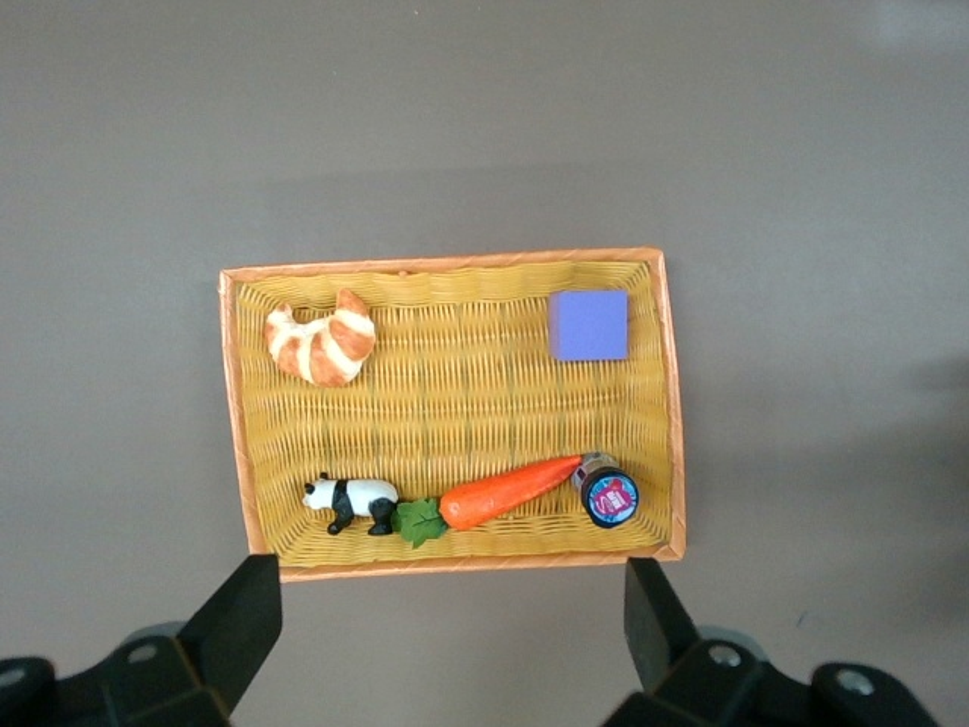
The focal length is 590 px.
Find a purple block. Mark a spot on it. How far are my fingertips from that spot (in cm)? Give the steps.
Where the fingertips would meet: at (452, 591), depth ≈ 16.4 cm
Purple block: at (589, 326), depth ≈ 51.5 cm
Forward = object depth - fingertip depth = 51.5 - 16.4 = 35.1 cm
Right of the fingertips ≈ 9.8 cm
Down from the fingertips ≈ -10.0 cm
Distance = √(forward² + right² + down²) = √(35.1² + 9.8² + (-10.0)²) = 37.8 cm
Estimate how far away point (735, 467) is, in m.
0.59
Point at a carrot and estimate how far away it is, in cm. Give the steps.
Position in the image: (509, 488)
Edge pixels: (483, 478), (494, 516)
Size in the image = √((494 - 483)² + (516 - 478)²) = 40 px
Actual size ≈ 3.7 cm
Distance from the camera = focal length × actual size / size in the image = 590 × 3.7 / 40 = 54.6 cm
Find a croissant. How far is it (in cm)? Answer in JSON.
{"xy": [321, 338], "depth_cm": 53.1}
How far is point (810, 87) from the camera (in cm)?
57.5
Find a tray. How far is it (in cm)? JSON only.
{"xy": [235, 411], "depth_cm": 51.4}
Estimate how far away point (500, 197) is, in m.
0.57
